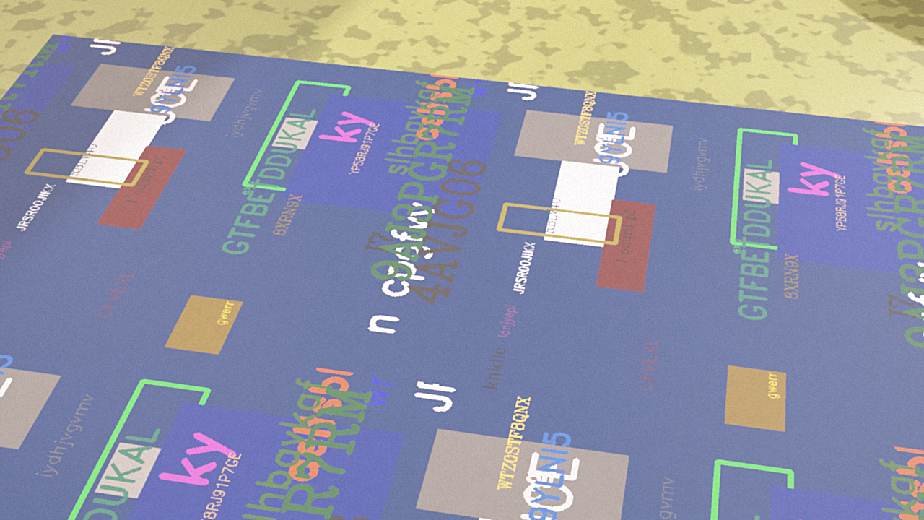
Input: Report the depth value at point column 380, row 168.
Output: 10.7 in
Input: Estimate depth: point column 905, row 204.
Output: 10.4 in
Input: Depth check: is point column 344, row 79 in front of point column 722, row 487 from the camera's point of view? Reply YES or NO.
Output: NO
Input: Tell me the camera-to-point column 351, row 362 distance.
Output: 9.1 in
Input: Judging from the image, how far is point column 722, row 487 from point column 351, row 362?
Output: 2.4 in
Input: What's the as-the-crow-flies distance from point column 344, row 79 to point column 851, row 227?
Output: 4.2 in
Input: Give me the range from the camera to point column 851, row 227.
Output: 10.2 in
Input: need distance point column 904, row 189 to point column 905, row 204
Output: 0.2 in
